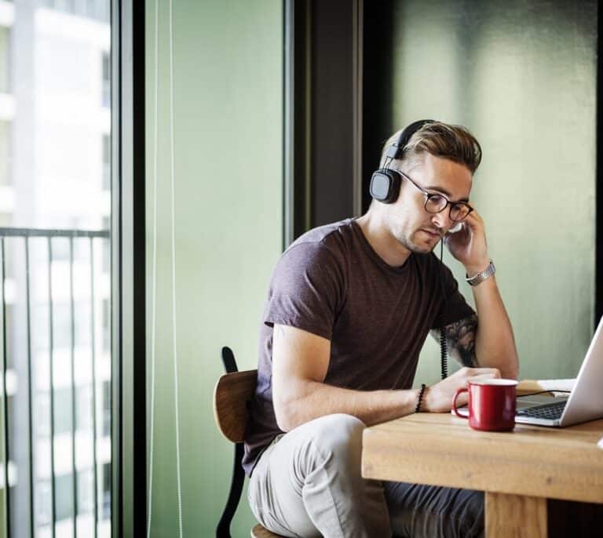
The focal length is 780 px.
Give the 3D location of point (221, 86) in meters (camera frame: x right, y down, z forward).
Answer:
(-0.25, -0.58, 2.50)

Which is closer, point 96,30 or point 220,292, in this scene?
point 96,30

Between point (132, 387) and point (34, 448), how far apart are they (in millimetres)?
277

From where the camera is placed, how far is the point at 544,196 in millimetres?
2838

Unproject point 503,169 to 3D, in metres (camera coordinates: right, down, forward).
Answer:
(0.75, -0.37, 2.90)

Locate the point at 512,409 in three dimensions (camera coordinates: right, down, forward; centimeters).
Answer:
(32, 21, 118)

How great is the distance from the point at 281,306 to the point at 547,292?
1513 mm

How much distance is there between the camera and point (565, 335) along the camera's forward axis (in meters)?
2.82

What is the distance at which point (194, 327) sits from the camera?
2.35 metres

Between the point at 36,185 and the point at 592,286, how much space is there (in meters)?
1.91

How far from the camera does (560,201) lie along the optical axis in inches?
111

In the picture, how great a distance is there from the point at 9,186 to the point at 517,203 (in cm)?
183

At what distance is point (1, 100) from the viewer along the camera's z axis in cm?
176

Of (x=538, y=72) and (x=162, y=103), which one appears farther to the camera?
(x=538, y=72)

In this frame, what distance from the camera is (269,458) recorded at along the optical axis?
5.20ft

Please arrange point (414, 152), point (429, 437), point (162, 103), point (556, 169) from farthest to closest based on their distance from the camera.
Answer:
point (556, 169), point (162, 103), point (414, 152), point (429, 437)

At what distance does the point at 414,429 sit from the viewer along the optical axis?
3.81ft

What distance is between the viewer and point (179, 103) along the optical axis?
2262mm

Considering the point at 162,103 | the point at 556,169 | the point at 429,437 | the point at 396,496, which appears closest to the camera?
the point at 429,437

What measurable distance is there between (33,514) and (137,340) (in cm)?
49

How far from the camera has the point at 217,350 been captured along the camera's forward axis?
248 cm

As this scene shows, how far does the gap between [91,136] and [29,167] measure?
21 cm

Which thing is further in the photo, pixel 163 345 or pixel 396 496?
pixel 163 345
